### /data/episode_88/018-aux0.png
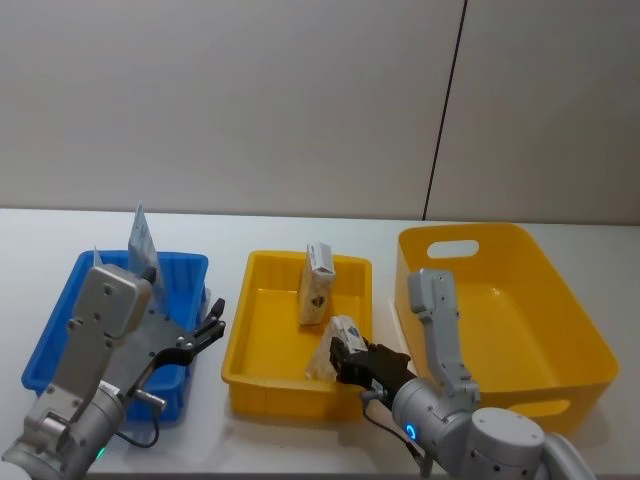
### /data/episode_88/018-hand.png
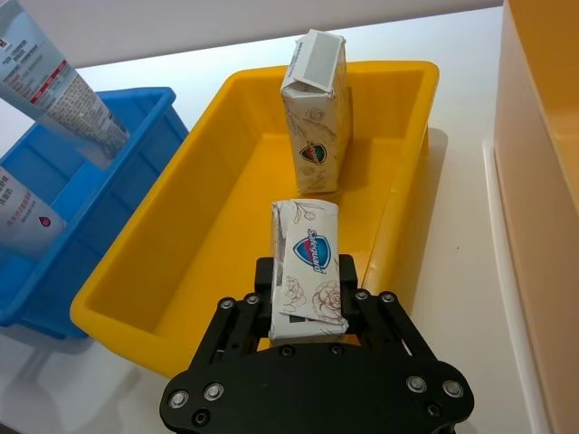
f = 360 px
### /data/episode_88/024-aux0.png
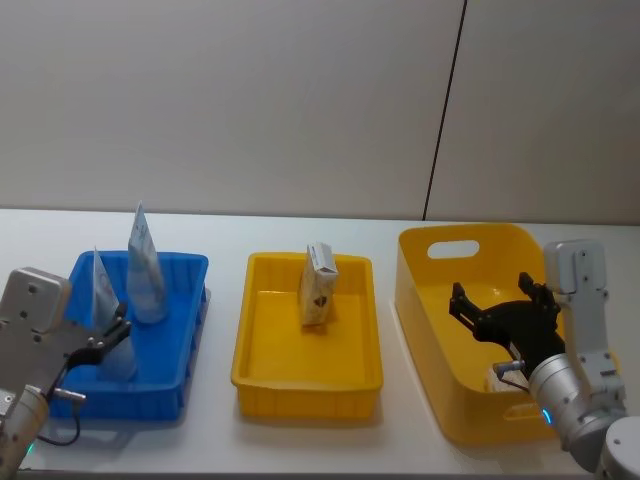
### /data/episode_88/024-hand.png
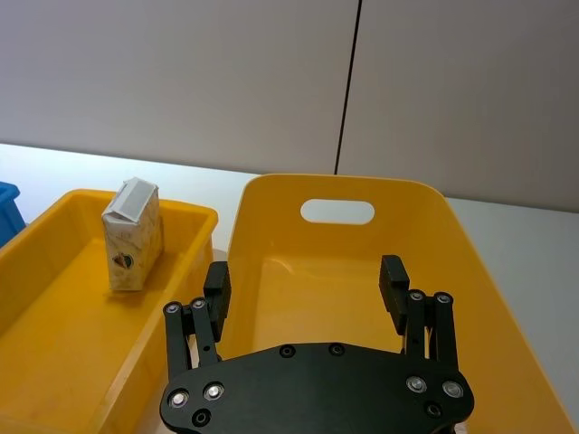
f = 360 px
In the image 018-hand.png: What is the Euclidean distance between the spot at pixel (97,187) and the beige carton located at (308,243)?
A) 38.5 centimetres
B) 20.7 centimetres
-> B)
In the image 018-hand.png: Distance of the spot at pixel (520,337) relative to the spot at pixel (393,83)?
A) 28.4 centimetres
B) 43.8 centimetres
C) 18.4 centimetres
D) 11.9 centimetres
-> C)
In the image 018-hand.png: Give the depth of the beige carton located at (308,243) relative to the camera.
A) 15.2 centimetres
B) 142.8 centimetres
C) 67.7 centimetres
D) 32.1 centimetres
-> A)
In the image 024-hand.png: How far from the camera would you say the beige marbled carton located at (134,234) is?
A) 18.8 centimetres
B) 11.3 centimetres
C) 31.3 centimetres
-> C)
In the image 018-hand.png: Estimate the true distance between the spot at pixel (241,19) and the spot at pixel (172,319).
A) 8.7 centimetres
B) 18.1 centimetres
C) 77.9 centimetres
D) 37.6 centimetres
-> D)
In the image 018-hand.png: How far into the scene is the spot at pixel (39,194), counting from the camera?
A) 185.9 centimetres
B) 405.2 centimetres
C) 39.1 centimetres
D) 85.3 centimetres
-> C)
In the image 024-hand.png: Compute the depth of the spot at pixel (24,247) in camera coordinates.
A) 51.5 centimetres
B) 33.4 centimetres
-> B)
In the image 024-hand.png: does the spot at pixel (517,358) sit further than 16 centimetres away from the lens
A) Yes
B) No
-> A)
